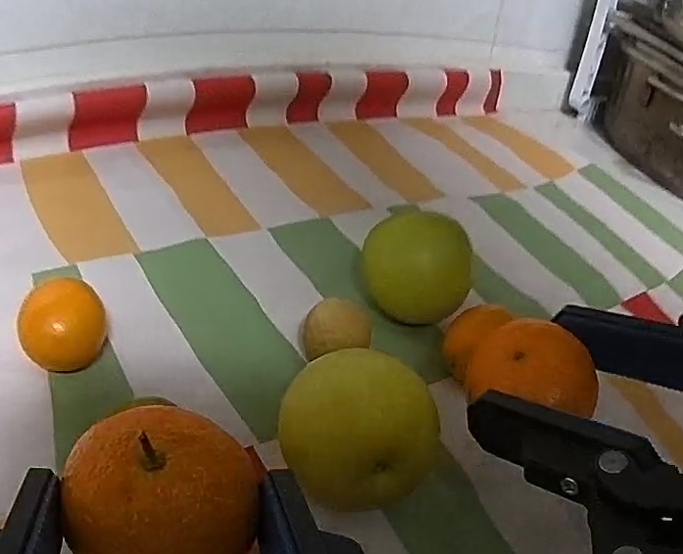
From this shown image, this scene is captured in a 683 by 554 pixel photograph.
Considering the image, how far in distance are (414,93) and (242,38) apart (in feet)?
0.499

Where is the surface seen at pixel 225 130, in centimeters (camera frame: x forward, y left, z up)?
(38.6, 7.3, 9.7)

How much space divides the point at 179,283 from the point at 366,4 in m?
0.282

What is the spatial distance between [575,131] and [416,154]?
25.9 cm

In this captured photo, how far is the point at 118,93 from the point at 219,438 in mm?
271

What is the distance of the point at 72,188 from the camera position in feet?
0.972

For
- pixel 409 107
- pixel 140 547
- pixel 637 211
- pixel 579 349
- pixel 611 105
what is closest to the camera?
pixel 140 547

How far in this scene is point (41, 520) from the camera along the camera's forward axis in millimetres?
85

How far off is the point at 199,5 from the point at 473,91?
25.7 centimetres

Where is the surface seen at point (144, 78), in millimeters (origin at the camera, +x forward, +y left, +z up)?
(335, 112, 121)

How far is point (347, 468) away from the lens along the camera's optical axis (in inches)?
6.54

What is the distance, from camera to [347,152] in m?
0.398

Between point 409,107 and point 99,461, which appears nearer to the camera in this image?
point 99,461

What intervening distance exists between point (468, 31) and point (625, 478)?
1.523 feet

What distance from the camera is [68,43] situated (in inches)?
12.25

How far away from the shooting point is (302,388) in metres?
0.181

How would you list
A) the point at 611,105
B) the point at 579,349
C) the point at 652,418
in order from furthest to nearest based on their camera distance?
the point at 611,105, the point at 652,418, the point at 579,349

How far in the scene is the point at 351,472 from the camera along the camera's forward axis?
0.546ft

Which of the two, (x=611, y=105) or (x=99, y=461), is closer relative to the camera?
(x=99, y=461)

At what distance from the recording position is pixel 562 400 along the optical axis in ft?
0.539

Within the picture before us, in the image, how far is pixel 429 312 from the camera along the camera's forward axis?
25.3 cm

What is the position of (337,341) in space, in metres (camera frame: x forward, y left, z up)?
(0.225, 0.001, -0.024)

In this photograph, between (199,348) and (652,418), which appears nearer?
(199,348)
